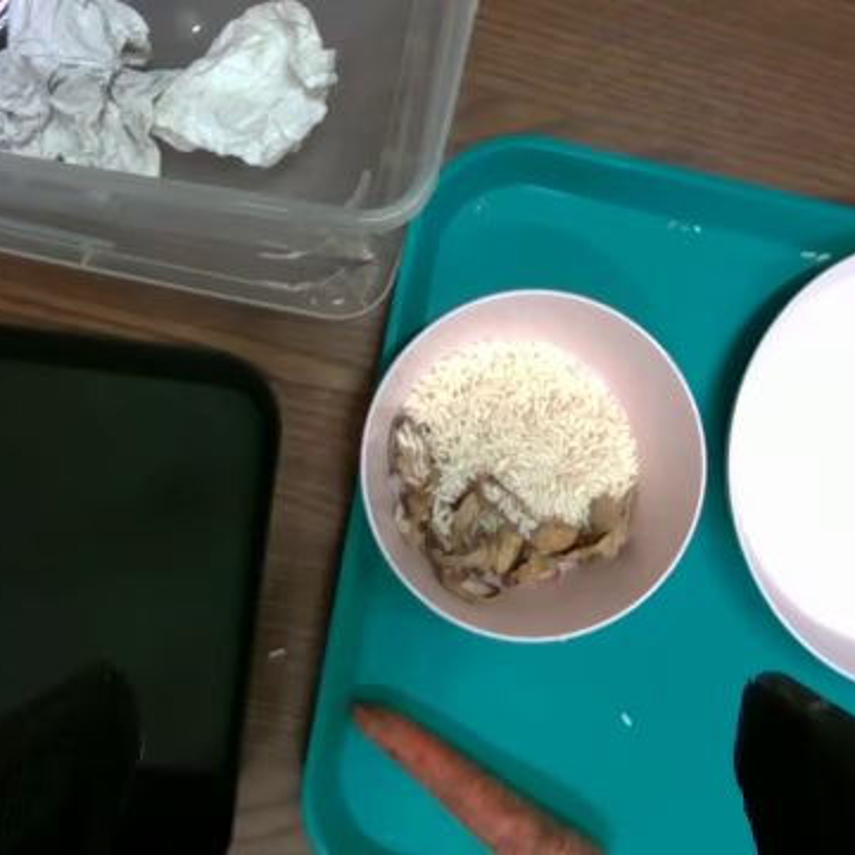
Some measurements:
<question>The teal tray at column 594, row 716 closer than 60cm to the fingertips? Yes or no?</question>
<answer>yes</answer>
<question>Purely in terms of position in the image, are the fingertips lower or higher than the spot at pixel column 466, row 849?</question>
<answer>higher</answer>
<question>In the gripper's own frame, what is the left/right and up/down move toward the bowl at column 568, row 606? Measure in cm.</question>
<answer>4.6 to the right, 10.7 down</answer>
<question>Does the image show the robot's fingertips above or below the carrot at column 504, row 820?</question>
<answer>above</answer>
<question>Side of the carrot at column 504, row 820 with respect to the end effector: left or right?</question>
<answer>right</answer>
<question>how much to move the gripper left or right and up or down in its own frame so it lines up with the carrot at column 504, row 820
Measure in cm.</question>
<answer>2.4 to the right, 18.4 down</answer>
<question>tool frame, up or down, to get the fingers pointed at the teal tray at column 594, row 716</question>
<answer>down</answer>
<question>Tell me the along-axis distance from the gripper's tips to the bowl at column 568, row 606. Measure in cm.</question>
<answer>15.1</answer>
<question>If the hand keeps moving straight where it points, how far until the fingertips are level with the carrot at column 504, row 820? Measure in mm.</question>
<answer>122</answer>
